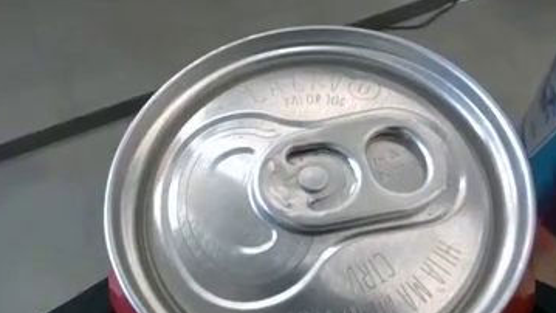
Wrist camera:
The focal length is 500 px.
Point to a red can. Write 'None' for anything that's not in the picture.
x=318, y=287
From where this photo was taken, how far away is the spot at x=324, y=183 (centimetres)?
6.8
Estimate the distance between the camera and the spot at x=343, y=250. (in centimetres)
6.4
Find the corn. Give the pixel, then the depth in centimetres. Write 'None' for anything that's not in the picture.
None
